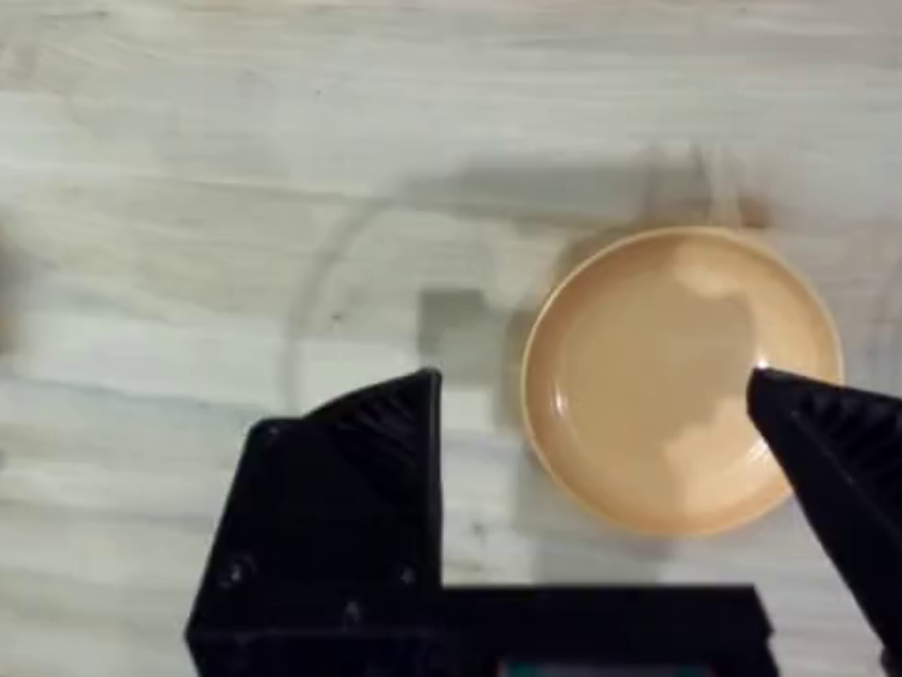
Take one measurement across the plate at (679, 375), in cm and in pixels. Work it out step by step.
Physical size ~ 18.7 cm
Edge pixels: (608, 520), (745, 233)
Size in the image = sqrt((745 - 608)**2 + (520 - 233)**2) = 318 px
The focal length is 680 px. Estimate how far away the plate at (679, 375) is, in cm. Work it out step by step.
Distance from the camera = focal length * physical size / size in the image = 680 * 18.7 / 318 = 40.0 cm
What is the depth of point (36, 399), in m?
0.467
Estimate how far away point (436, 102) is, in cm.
41.8
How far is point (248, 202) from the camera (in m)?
0.437
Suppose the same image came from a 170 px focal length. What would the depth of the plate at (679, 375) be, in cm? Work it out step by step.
Distance from the camera = focal length * physical size / size in the image = 170 * 18.7 / 318 = 10.0 cm
